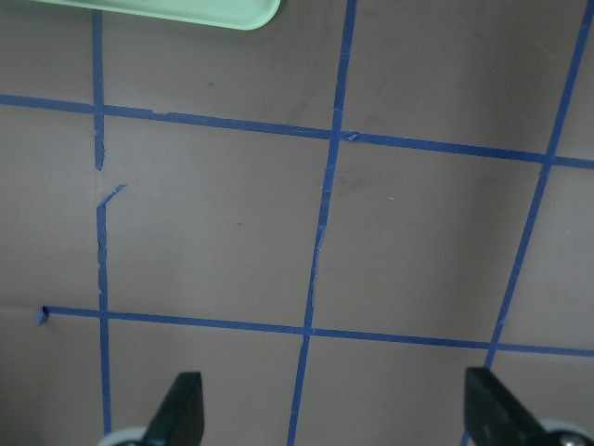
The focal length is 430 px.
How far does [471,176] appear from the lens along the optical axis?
18.49 inches

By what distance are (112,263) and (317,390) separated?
0.977 ft

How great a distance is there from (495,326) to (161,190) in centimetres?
42.9

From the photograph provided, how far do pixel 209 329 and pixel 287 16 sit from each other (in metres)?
0.357

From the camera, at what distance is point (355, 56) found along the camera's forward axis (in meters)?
0.427

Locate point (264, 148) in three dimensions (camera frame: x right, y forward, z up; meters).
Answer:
(-0.035, 0.453, 0.080)

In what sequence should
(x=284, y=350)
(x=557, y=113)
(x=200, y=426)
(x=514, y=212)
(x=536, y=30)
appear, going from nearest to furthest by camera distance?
(x=200, y=426) < (x=536, y=30) < (x=557, y=113) < (x=514, y=212) < (x=284, y=350)

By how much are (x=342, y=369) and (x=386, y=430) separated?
0.385 ft

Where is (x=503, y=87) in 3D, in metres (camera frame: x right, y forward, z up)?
(0.210, 0.440, 0.140)

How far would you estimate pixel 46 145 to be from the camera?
0.444 m

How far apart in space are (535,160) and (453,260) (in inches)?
5.52

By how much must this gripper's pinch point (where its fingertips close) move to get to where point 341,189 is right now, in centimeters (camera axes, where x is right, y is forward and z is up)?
(3.4, 30.9, 9.6)

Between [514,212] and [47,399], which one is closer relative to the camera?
[514,212]

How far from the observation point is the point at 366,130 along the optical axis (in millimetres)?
450

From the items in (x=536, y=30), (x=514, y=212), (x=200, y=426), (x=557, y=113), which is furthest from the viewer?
(x=514, y=212)

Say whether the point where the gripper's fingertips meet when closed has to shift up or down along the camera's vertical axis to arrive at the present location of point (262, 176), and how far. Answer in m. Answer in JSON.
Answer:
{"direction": "up", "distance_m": 0.110}

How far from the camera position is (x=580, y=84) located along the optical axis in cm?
44.1

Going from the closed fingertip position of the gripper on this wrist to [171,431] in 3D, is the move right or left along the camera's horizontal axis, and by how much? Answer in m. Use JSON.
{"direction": "left", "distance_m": 0.045}

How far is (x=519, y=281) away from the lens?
51.3 cm

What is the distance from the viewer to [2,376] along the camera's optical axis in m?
0.534

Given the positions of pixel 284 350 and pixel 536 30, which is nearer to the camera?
pixel 536 30

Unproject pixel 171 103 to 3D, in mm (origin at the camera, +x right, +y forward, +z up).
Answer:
(-128, 435, 122)

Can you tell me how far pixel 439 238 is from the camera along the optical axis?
1.613 ft

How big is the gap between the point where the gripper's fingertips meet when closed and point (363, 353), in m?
0.398

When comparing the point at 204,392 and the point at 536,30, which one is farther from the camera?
the point at 204,392

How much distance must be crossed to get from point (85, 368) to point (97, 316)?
78mm

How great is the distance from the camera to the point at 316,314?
0.519m
